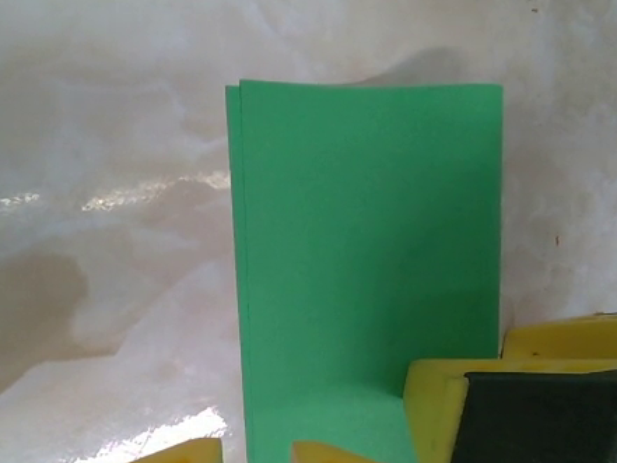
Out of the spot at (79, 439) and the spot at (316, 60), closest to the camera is the spot at (79, 439).
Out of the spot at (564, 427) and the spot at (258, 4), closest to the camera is the spot at (564, 427).
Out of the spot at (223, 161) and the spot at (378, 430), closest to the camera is the spot at (223, 161).
